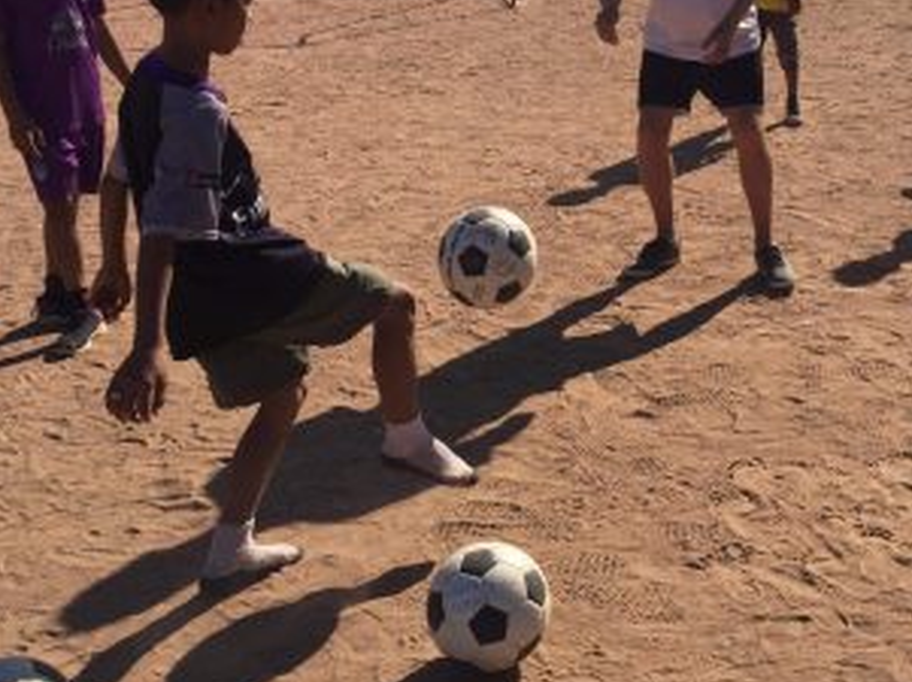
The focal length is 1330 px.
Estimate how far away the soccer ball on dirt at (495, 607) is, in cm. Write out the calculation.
Edges: (488, 540), (488, 672)
Physical size ~ 28.7 cm
Size in pixels = 672 - 540 = 132 px
Depth = focal length * physical size / size in pixels = 1330 * 28.7 / 132 = 289.2 cm
